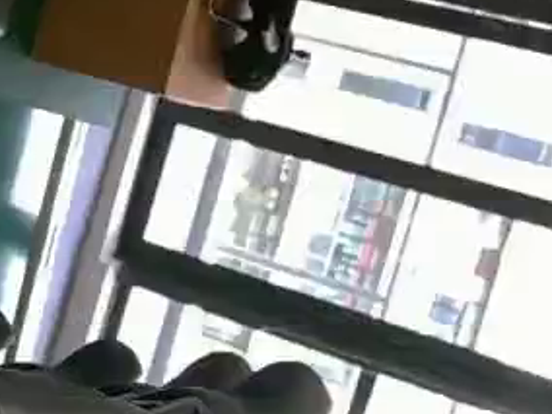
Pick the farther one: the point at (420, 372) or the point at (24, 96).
The point at (420, 372)

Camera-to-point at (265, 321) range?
302 cm

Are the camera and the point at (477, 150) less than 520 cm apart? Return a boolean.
True

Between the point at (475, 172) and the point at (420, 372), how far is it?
67 cm

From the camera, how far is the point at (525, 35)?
278 cm

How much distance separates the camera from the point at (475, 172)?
287 cm

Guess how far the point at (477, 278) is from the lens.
288 cm

